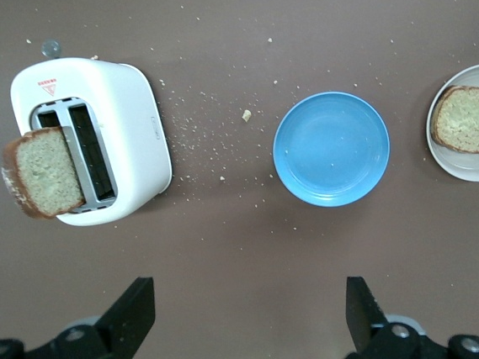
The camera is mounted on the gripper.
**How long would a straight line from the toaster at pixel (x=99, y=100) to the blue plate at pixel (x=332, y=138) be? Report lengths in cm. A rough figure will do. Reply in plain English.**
The toaster at pixel (x=99, y=100) and the blue plate at pixel (x=332, y=138) sit about 36 centimeters from each other.

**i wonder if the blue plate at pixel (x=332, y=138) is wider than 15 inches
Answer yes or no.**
no

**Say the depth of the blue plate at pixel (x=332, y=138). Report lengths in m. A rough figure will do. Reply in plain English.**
The blue plate at pixel (x=332, y=138) appears at a camera distance of 0.56 meters.

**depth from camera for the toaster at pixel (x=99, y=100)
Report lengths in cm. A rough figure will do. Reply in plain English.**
From the lens, the toaster at pixel (x=99, y=100) is about 41 centimeters away.

